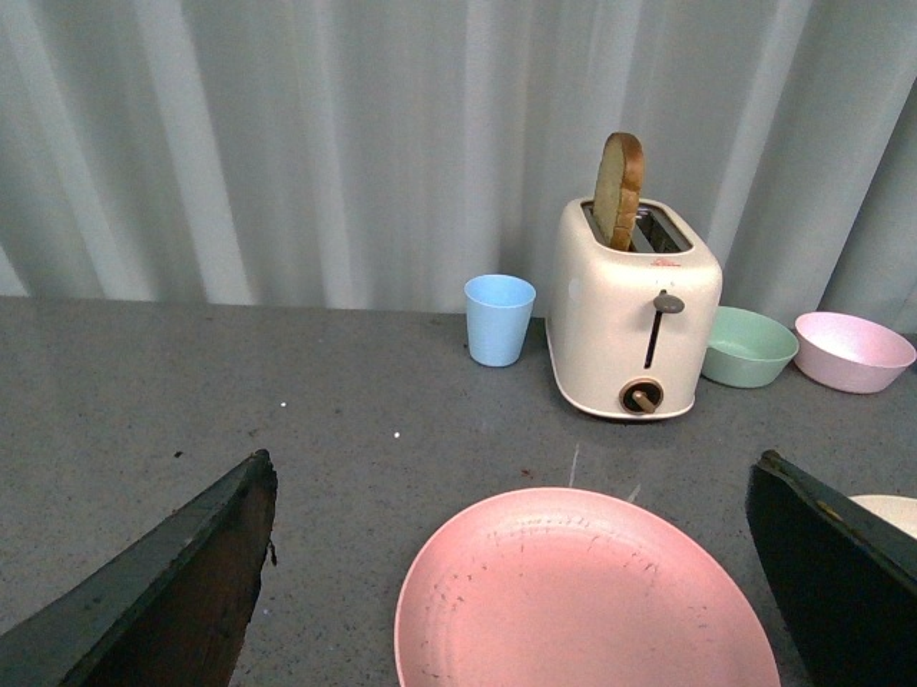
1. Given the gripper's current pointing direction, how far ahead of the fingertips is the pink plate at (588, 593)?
about 0.185 metres
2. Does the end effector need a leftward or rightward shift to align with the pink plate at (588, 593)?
right
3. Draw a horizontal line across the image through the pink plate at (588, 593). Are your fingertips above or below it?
above
